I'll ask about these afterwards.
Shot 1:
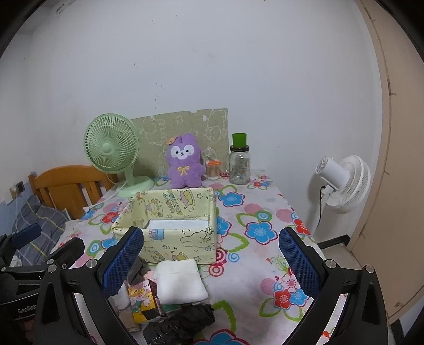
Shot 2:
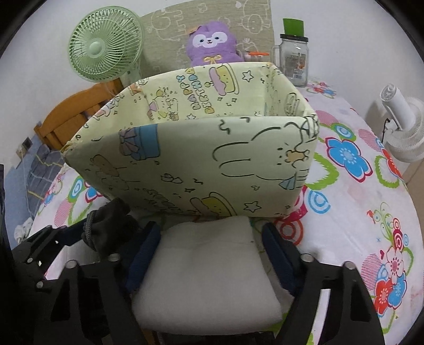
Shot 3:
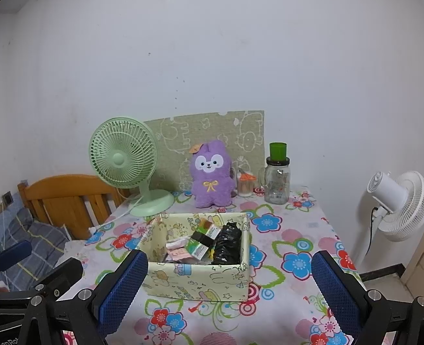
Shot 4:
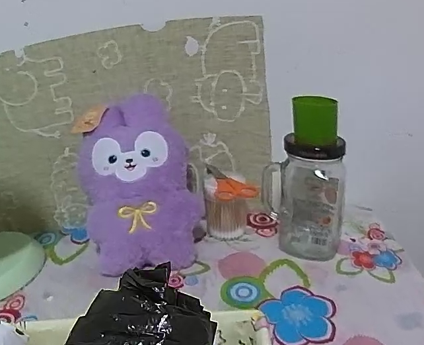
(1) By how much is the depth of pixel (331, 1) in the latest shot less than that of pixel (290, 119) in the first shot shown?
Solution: 12.1 centimetres
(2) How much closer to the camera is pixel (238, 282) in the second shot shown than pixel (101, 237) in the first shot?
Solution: 29.2 centimetres
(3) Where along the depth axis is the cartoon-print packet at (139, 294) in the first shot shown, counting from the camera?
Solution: around 20.3 centimetres
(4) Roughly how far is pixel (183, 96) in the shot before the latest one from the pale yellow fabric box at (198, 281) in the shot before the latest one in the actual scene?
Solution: around 58.8 centimetres
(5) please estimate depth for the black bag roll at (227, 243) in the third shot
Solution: around 33.9 centimetres
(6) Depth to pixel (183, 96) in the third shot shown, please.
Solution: around 66.5 centimetres
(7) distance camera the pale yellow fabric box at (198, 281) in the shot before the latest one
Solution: around 27.7 centimetres
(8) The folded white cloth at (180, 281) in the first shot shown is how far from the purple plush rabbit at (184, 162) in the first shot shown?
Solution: around 44.6 centimetres
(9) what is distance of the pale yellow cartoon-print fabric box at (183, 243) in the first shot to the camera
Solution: around 26.4 centimetres
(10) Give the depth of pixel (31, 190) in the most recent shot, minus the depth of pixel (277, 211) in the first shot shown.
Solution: 13.3 centimetres
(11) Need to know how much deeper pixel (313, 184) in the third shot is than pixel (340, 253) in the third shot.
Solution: around 35.2 centimetres
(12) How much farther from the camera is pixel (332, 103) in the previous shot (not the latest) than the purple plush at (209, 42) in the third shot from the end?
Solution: 29.8 centimetres
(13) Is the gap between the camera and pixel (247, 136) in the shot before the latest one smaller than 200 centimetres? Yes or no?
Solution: yes
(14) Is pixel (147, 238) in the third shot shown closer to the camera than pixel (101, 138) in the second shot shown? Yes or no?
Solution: no
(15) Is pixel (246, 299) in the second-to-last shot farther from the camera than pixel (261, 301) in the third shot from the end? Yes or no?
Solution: yes
